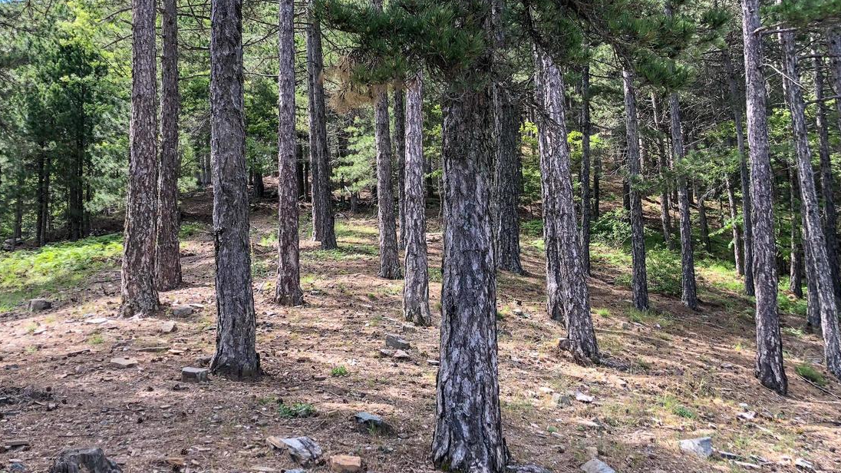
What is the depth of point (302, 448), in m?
4.47
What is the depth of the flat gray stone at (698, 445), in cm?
597.7
